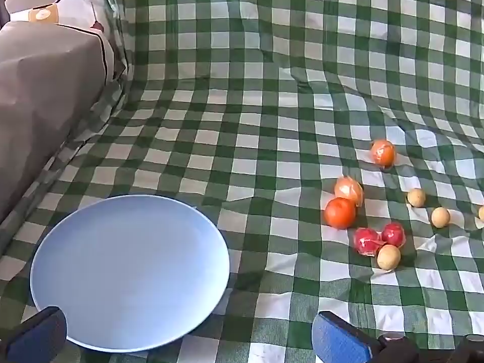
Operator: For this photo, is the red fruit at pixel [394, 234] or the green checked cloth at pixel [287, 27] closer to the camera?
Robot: the red fruit
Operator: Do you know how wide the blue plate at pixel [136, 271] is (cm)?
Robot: 19.6 centimeters
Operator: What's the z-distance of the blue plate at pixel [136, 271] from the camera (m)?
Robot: 0.383 meters
